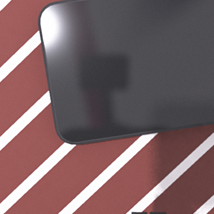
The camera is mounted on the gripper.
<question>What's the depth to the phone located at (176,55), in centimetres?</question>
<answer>13.9 cm</answer>
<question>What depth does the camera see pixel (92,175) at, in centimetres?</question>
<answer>15.5 cm</answer>
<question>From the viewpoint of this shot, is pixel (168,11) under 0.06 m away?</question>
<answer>no</answer>
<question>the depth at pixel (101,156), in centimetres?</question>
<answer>15.4 cm</answer>
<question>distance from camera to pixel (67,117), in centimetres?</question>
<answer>14.3 cm</answer>
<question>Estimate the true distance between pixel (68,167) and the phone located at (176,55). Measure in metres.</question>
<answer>0.084 m</answer>
